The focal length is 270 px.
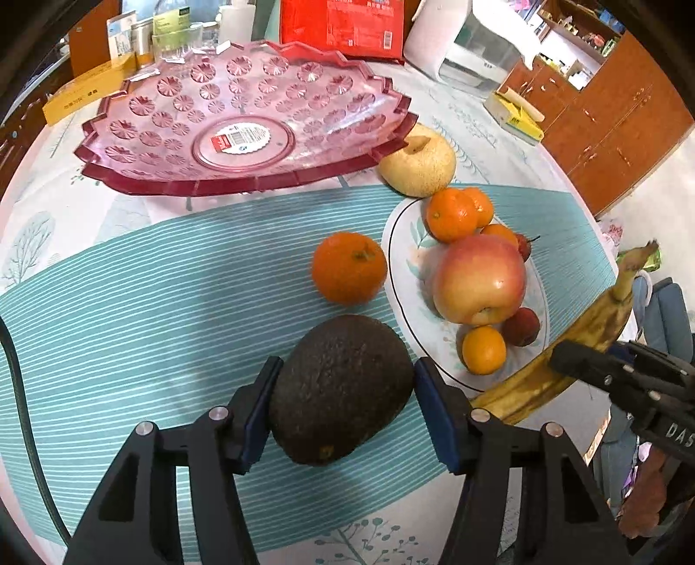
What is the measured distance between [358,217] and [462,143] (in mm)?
256

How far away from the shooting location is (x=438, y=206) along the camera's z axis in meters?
0.194

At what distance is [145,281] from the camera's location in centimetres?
14.1

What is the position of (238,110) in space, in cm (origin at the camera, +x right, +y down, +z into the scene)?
(-11.4, -19.5, 21.7)

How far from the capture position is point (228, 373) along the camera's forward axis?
0.137 m

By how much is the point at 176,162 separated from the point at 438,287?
227mm

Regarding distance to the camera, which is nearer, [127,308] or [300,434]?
[300,434]

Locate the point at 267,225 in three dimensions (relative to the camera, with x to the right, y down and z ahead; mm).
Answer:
(-56, -49, 180)

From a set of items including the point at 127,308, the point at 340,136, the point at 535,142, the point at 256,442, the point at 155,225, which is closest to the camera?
the point at 256,442

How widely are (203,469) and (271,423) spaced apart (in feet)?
0.129

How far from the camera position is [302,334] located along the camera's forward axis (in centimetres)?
15.8

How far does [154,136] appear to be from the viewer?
0.527ft

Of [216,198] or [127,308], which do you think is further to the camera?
[216,198]

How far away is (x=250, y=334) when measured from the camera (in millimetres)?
150

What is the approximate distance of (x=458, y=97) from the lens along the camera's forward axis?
0.428m

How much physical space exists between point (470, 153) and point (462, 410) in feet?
1.184

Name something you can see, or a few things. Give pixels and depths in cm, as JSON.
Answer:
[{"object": "avocado", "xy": [341, 391], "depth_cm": 8.6}, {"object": "empty pink bowl", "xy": [243, 121], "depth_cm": 21.5}, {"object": "apple", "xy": [478, 278], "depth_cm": 14.2}]

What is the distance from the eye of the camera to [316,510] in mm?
117
